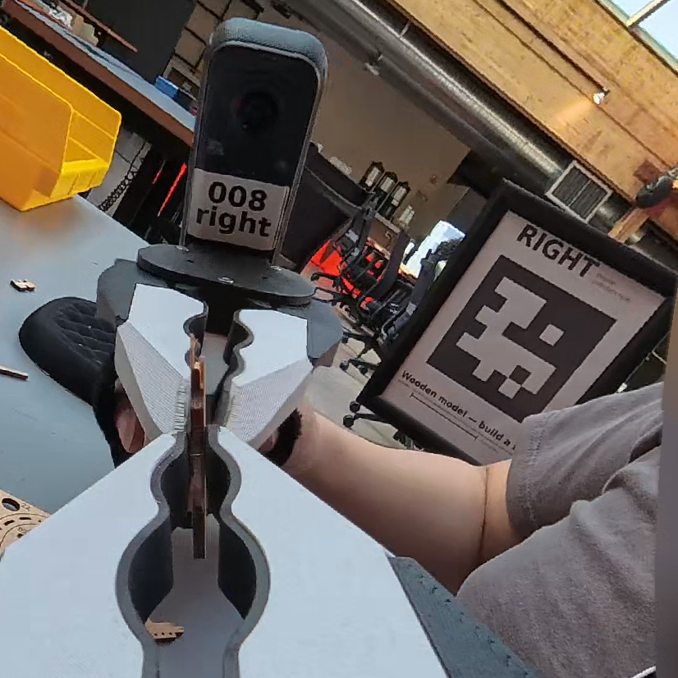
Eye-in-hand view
Relative to the camera, the surface at (158, 237) sits at a depth of 279.6 cm.
Relative to the camera, the surface at (4, 194) sits at a depth of 59.4 cm.
Relative to the camera, the surface at (529, 228) sits at a depth of 88.1 cm.
Relative to the camera, the surface at (267, 141) sits at a depth of 27.7 cm.
Relative to the camera, the surface at (627, 254) sits at a depth of 85.1 cm.
Relative to the camera, the surface at (505, 503) sits at a depth of 40.8 cm.
